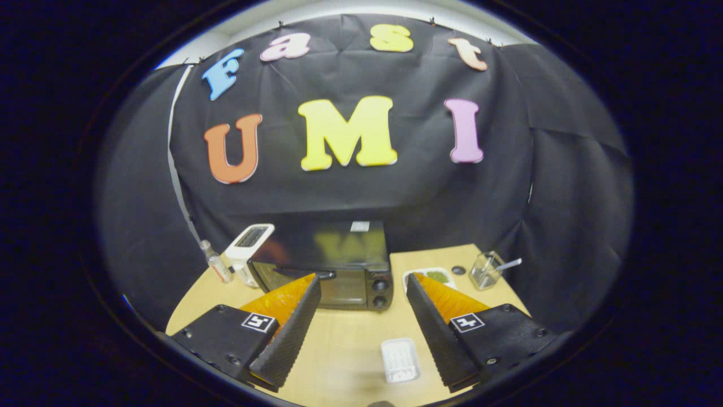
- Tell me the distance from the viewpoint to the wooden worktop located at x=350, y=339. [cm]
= 31.6
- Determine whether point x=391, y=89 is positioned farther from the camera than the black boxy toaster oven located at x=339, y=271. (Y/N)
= Y
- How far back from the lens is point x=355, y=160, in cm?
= 63.1
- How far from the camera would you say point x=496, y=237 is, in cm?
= 72.0
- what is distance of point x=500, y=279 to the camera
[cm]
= 44.4
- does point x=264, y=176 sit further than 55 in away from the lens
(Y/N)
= N
